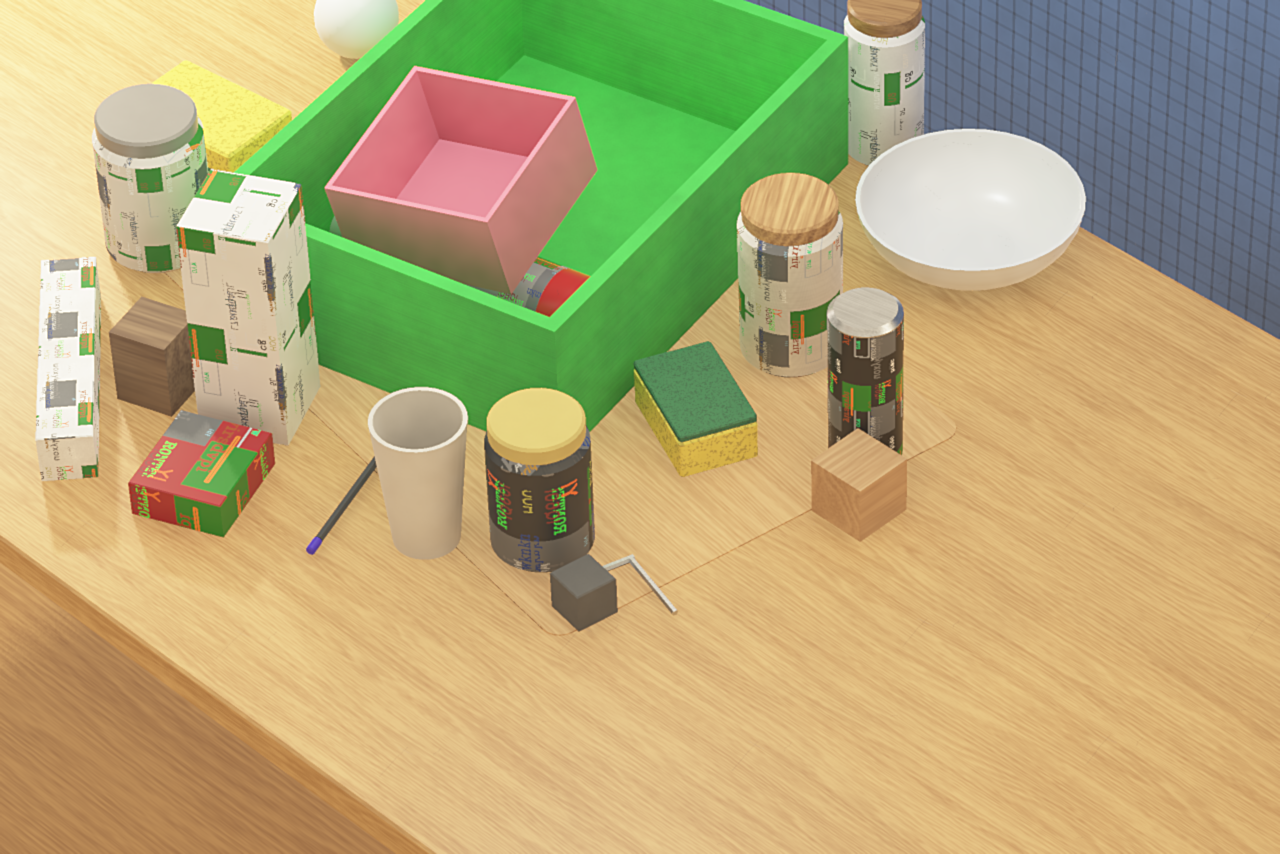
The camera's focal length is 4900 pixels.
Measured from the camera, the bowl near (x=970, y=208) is 3.68 m away.
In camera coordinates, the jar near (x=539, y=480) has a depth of 3.33 m.
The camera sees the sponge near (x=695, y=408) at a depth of 3.46 m.
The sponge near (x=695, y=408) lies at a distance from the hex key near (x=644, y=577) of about 0.15 m.
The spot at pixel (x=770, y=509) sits 3.43 m from the camera.
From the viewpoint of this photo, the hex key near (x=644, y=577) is 3.38 m away.
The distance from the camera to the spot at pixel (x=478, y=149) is 3.63 m.
